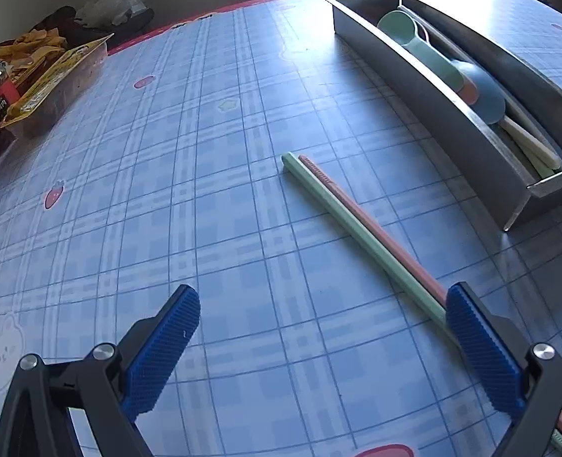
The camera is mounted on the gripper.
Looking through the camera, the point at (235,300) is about 137 mm away.
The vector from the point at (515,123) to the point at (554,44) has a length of 277 mm.
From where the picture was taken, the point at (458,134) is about 137 mm away.
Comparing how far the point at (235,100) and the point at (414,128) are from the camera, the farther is the point at (235,100).
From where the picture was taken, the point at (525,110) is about 150 mm away.
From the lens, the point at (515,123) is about 142 mm away.
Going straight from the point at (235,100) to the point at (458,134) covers 166 mm.
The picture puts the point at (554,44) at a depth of 223 mm.
